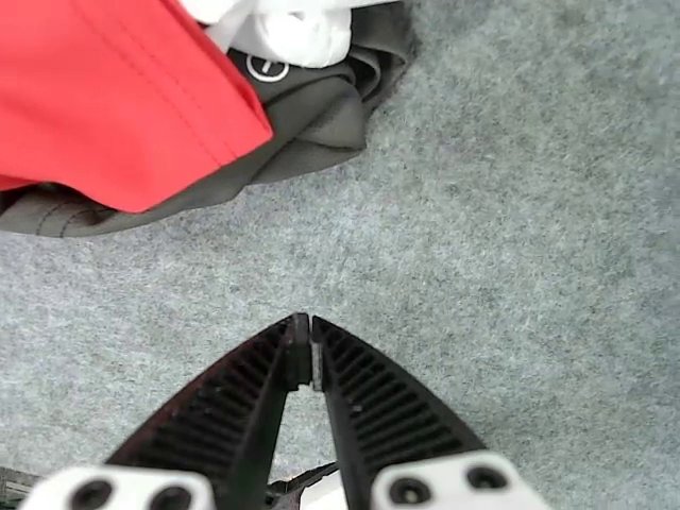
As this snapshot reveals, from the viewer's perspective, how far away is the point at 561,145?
19.5 cm

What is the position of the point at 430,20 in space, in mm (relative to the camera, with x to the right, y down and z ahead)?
(38, -83, 175)

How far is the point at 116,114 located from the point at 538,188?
0.163 m

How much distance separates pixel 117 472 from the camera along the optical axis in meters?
0.076

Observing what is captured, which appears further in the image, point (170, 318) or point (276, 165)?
point (170, 318)

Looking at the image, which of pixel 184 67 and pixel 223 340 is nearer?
pixel 184 67

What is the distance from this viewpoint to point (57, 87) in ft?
0.385

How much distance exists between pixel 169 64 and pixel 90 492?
3.56 inches

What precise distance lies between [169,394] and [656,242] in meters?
0.241

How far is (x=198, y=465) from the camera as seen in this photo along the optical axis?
8.1 centimetres

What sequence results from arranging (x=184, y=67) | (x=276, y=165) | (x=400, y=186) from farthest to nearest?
(x=400, y=186) → (x=276, y=165) → (x=184, y=67)

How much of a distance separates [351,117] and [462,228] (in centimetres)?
8.1

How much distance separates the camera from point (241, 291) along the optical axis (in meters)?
0.223

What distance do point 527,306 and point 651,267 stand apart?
2.22 inches

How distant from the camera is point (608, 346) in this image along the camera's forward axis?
0.775 feet

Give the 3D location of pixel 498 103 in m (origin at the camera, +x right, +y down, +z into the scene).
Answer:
(0.067, -0.057, 0.188)

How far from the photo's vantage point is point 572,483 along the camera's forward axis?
0.275 meters

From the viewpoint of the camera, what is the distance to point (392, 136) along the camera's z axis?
0.634ft

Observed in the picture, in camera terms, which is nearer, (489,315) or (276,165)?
(276,165)

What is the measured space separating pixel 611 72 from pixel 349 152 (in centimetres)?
10.6

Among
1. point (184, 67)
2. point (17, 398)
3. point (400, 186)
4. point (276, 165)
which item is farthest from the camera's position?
point (17, 398)

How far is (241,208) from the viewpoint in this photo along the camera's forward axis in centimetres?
20.6

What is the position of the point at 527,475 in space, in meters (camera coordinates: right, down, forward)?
(0.113, 0.126, 0.271)
